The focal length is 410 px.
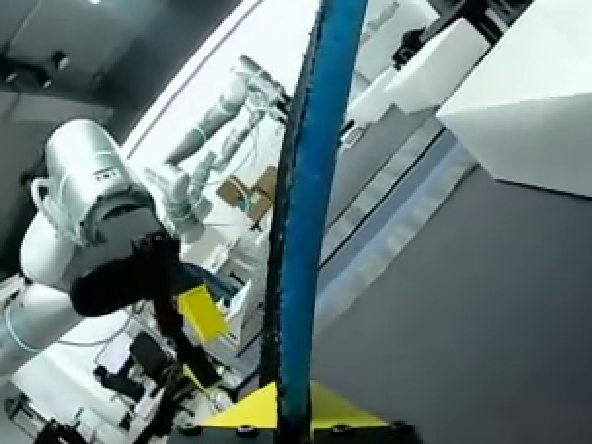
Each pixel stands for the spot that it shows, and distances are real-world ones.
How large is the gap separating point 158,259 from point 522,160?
42.6 cm

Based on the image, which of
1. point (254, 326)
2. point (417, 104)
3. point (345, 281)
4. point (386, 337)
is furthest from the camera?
point (417, 104)

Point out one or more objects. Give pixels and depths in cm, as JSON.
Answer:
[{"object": "insole", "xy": [318, 145], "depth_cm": 6.6}]

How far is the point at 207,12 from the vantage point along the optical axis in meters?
4.24

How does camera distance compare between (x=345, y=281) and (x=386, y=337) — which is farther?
(x=345, y=281)

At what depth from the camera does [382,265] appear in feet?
2.45

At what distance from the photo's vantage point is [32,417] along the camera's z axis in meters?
5.06

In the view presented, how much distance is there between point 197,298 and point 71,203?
221mm

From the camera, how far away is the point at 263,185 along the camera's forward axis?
4.51m

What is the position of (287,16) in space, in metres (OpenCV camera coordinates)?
(-0.102, -2.411, 4.372)

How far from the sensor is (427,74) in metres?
1.20

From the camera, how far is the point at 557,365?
0.27 meters

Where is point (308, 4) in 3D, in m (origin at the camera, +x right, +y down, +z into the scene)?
(0.148, -2.553, 4.326)

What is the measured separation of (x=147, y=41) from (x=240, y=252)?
2718mm

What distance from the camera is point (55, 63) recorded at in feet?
10.71

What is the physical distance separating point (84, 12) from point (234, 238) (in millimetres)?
2892

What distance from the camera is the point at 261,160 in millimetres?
4466

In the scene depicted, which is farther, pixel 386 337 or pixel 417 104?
pixel 417 104
